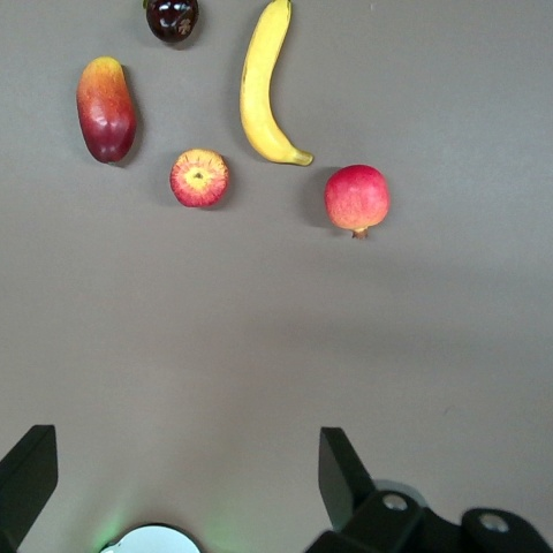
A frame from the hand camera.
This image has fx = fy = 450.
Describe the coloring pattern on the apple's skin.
Red with yellow streaks and patches
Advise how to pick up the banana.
Grip it gently around the middle so the soft fruit doesn't bruise.
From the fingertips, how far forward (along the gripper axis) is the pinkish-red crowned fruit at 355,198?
about 14 inches
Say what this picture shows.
Several fruits and a dark purple item with a bit of green at its end lie on a plain grey surface, with black gripper parts at the bottom.
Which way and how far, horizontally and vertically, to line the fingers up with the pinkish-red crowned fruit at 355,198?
right by 7 inches; up by 5 inches
